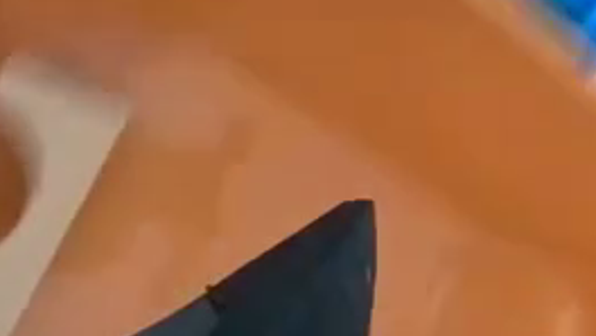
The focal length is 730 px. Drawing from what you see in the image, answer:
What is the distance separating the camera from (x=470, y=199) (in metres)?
0.26

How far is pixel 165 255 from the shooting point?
0.24 metres

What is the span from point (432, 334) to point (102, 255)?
0.12 m

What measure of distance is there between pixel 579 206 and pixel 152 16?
14.8 cm

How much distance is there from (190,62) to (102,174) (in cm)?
4.1

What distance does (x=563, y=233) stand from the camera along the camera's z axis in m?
0.26

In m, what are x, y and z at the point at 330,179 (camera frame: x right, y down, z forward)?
(0.012, 0.004, 0.255)

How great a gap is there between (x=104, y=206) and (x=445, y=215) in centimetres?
11.5

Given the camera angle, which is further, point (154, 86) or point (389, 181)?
point (389, 181)

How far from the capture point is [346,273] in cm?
8.9

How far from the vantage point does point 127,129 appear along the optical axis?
0.23 metres

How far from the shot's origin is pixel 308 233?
96 millimetres

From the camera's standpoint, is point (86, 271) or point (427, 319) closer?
point (86, 271)

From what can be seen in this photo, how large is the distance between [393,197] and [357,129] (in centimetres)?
3.1

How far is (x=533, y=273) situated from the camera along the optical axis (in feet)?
0.94

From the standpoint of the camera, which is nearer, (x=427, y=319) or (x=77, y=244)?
(x=77, y=244)

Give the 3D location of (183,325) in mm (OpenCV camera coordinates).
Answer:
(-10, 14, 73)

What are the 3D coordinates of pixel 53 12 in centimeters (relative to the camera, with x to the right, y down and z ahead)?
(-6.6, -4.4, 22.0)

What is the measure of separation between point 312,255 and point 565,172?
0.509ft

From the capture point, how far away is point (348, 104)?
0.784 ft

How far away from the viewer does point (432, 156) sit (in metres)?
0.25
